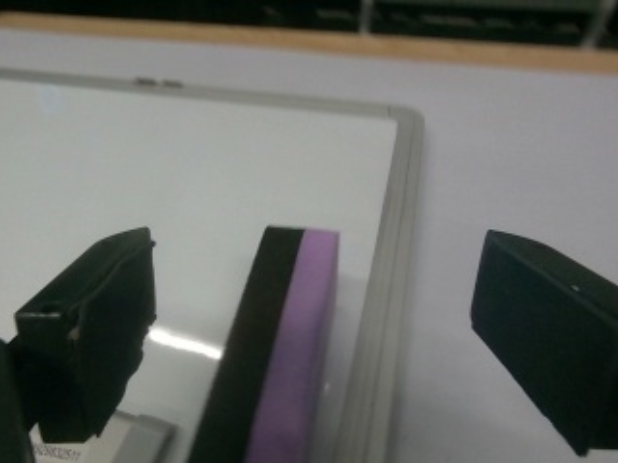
I want to know how far point x=520, y=211 is from the camera.
249 mm.

Give me the depth of the table seen at x=539, y=145.
292 mm.

Can you tell me which is farther away, the eraser seen at x=279, y=348 or the whiteboard seen at x=103, y=174?
The whiteboard.

The whiteboard seen at x=103, y=174 from the table seen at x=539, y=145, distance?
289 mm.

Which is at less depth: point x=302, y=126 or point x=280, y=436?
Point x=280, y=436.

Would you say point x=447, y=174 or point x=161, y=348 is farther from the camera?
Point x=447, y=174.

Does the gap between the lens and point x=132, y=207 exceed 510 mm? (yes/no)
No.

how far away is point x=161, y=35 from the camera in this shot
470 mm.

